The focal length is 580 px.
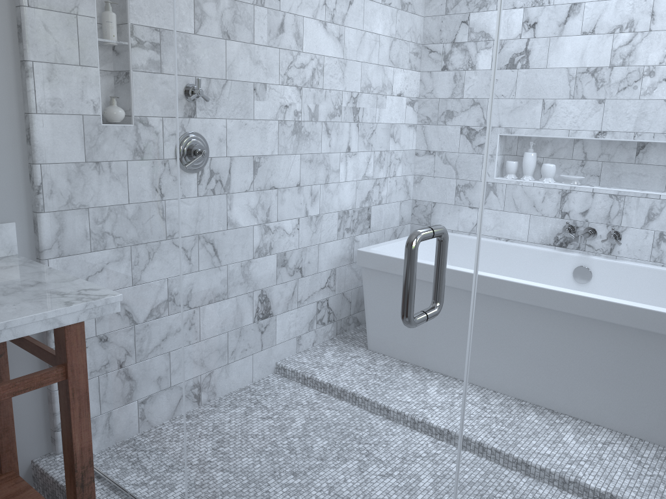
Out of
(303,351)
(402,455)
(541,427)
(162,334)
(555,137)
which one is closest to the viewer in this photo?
(402,455)

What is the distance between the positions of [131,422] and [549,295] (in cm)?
288

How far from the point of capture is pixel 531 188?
15.6 feet

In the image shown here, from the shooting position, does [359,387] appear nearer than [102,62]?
Yes

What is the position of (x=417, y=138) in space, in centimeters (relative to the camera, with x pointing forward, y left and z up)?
(520, -76, 100)

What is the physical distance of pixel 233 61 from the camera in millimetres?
4441

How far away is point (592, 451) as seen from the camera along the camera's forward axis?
3.36 meters

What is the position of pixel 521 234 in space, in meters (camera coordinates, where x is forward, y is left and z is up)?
(4.70, -1.53, 0.12)

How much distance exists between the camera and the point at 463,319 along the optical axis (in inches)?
155

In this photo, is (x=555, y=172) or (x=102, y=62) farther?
(x=555, y=172)

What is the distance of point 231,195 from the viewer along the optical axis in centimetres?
414

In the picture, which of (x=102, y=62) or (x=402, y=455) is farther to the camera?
(x=102, y=62)

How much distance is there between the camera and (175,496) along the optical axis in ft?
10.6

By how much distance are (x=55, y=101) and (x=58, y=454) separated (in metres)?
3.06

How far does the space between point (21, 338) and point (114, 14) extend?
11.4 ft

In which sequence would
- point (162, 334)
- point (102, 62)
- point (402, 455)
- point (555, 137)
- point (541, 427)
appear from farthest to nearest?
point (555, 137) > point (102, 62) > point (162, 334) > point (541, 427) > point (402, 455)

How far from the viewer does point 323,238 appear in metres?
4.40

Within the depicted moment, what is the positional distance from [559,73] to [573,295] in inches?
83.0

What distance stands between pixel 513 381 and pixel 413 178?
6.84 ft

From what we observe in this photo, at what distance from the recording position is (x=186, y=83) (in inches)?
170

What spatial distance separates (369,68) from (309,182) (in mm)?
1271

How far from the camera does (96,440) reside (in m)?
3.88

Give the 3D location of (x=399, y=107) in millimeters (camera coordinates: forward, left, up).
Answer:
(5112, -585, 1259)
